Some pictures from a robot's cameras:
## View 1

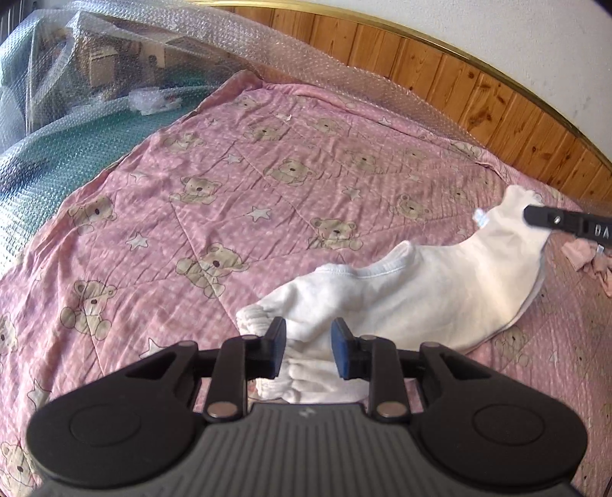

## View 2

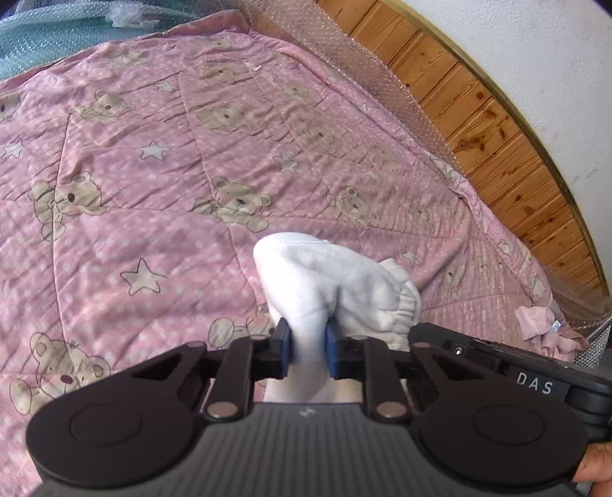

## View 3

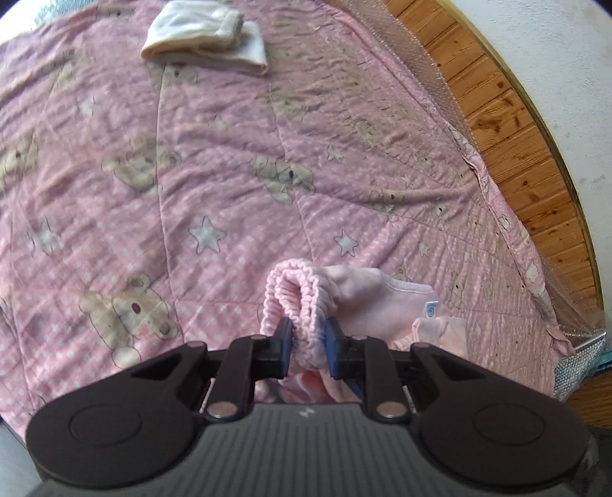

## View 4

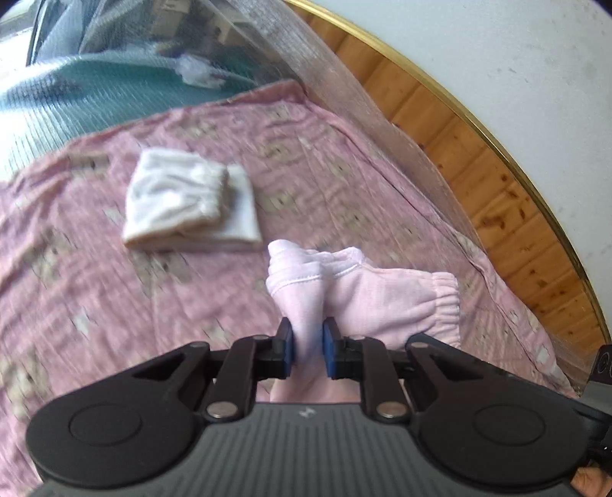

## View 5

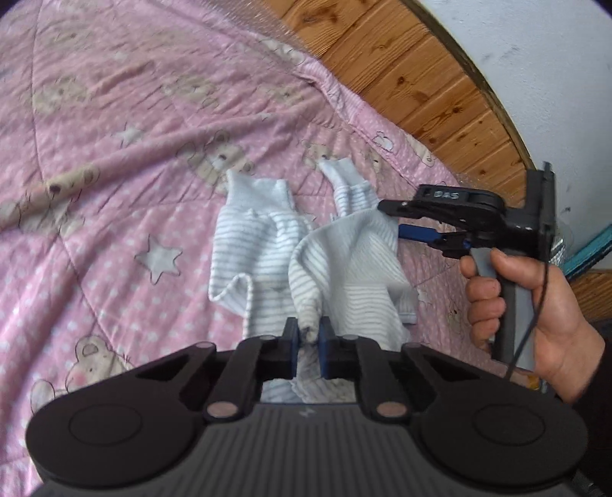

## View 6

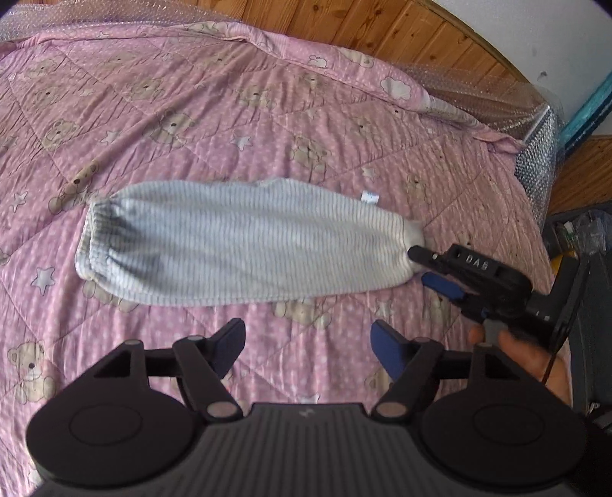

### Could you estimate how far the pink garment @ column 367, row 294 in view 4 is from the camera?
The depth of the pink garment @ column 367, row 294 in view 4 is 144 millimeters.

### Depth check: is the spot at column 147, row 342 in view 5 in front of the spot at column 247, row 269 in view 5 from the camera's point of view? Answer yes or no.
yes

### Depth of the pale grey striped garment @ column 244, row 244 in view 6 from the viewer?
In camera coordinates, the pale grey striped garment @ column 244, row 244 in view 6 has a depth of 257 millimeters.

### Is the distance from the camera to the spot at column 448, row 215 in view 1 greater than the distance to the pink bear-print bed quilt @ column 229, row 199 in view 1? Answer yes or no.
yes

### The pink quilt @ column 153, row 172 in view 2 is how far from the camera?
The camera sees the pink quilt @ column 153, row 172 in view 2 at a depth of 192 millimeters.

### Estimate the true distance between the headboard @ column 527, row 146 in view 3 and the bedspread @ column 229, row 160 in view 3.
The headboard @ column 527, row 146 in view 3 and the bedspread @ column 229, row 160 in view 3 sit about 646 millimeters from each other.

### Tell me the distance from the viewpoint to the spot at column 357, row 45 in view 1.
The spot at column 357, row 45 in view 1 has a depth from the camera of 461 millimeters.

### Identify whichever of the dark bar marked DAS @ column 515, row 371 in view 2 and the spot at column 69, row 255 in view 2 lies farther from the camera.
Ranking the dark bar marked DAS @ column 515, row 371 in view 2 and the spot at column 69, row 255 in view 2 by depth, the farther comes out as the spot at column 69, row 255 in view 2.

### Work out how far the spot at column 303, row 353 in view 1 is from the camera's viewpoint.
Relative to the camera, the spot at column 303, row 353 in view 1 sits at a depth of 208 millimeters.

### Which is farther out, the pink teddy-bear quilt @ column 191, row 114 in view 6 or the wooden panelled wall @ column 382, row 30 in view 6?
Measured from the camera, the farther of the pink teddy-bear quilt @ column 191, row 114 in view 6 and the wooden panelled wall @ column 382, row 30 in view 6 is the wooden panelled wall.

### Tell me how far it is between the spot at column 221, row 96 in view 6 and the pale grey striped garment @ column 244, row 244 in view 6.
The real-world distance between the spot at column 221, row 96 in view 6 and the pale grey striped garment @ column 244, row 244 in view 6 is approximately 235 millimeters.

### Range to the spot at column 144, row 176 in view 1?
From where the picture was taken, the spot at column 144, row 176 in view 1 is about 317 millimeters away.

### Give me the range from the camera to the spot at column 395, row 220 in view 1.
Seen from the camera, the spot at column 395, row 220 in view 1 lies at a depth of 349 millimeters.

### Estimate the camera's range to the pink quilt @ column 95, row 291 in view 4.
The distance from the camera to the pink quilt @ column 95, row 291 in view 4 is 214 millimeters.

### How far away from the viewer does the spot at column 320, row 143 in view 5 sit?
The spot at column 320, row 143 in view 5 appears at a camera distance of 325 millimeters.

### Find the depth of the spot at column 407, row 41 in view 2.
The estimated depth of the spot at column 407, row 41 in view 2 from the camera is 377 millimeters.

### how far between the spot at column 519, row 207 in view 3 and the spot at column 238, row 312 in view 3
The actual distance between the spot at column 519, row 207 in view 3 and the spot at column 238, row 312 in view 3 is close to 728 millimeters.

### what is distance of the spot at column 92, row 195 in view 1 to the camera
The distance from the camera to the spot at column 92, row 195 in view 1 is 282 millimeters.

